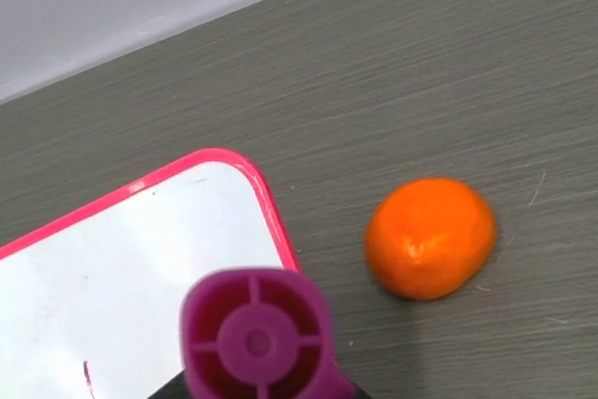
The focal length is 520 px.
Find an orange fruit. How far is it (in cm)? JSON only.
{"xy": [431, 231], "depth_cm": 31.5}
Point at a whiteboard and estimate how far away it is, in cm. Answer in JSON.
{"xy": [58, 324], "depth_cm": 26.7}
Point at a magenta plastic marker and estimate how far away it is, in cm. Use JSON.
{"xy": [256, 330], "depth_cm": 6.5}
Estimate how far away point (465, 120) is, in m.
0.403
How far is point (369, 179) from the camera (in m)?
0.419
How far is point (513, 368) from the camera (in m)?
0.316
